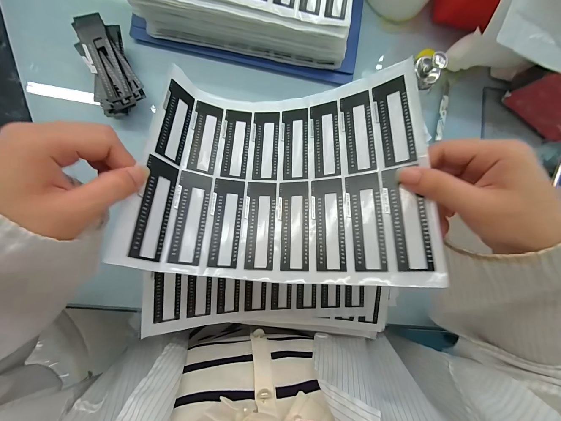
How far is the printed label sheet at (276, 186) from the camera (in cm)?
21.9
